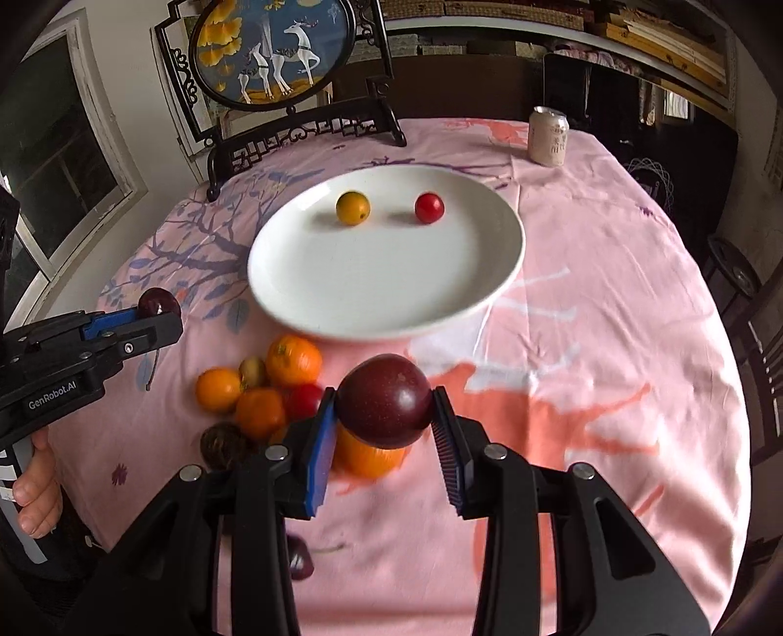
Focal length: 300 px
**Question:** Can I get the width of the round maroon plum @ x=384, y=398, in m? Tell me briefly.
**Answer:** 0.036 meters wide.

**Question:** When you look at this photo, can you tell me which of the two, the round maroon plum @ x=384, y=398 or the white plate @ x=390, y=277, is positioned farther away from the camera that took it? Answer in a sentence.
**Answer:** My answer is the white plate.

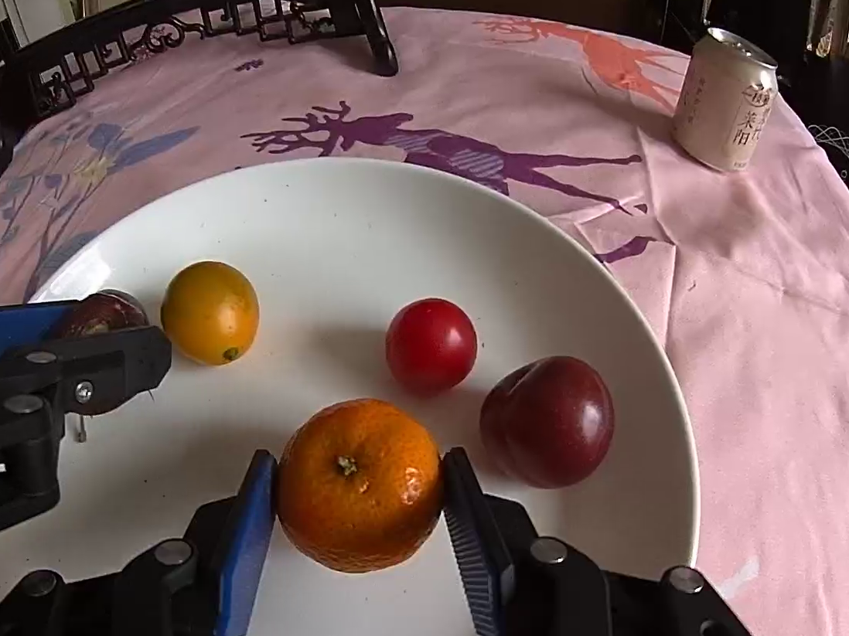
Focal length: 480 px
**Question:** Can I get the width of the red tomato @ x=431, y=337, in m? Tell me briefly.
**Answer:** 0.029 meters wide.

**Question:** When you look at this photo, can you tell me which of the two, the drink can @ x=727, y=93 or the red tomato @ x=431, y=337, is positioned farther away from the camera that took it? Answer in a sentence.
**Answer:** My answer is the drink can.

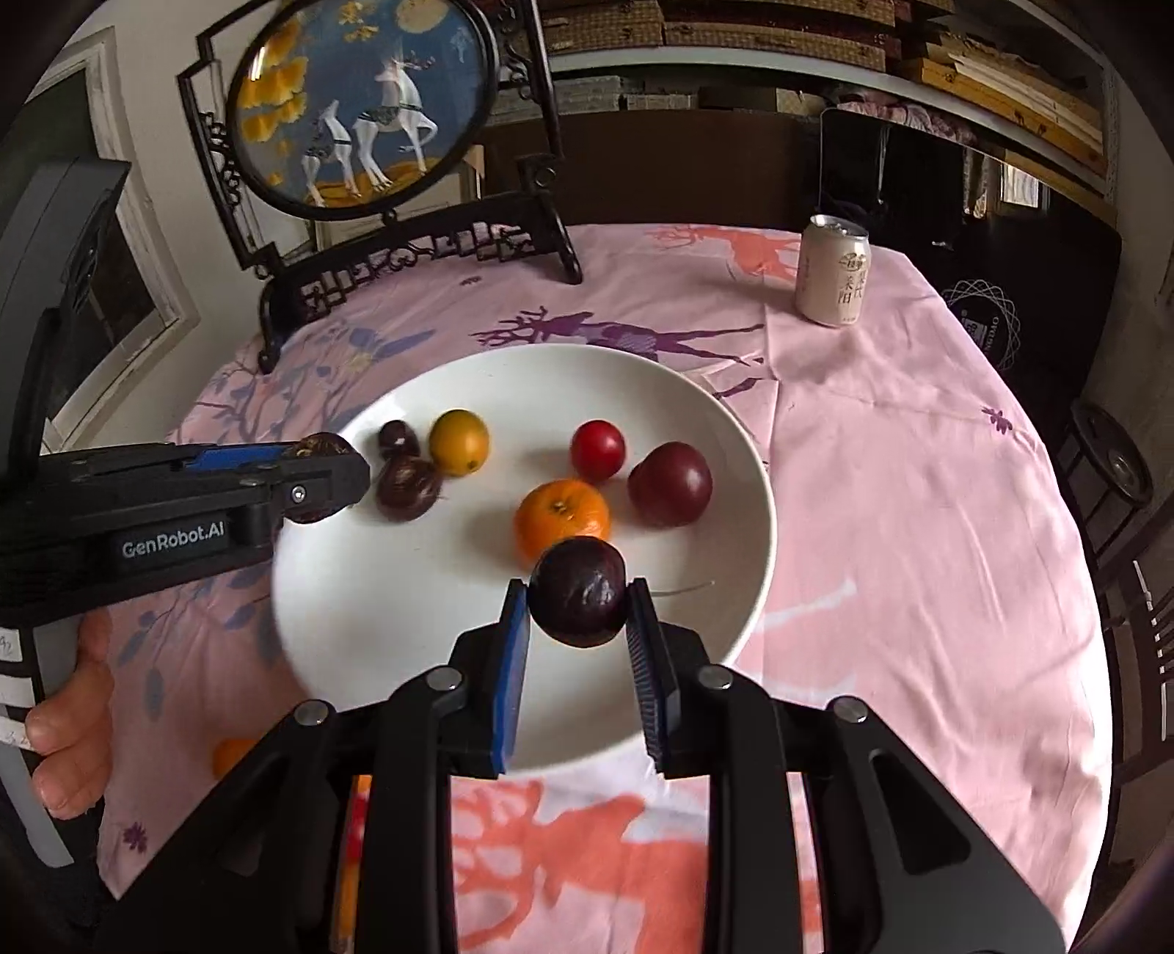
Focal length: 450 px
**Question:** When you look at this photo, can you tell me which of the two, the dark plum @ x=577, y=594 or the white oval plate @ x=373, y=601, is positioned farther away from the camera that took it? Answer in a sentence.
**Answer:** My answer is the white oval plate.

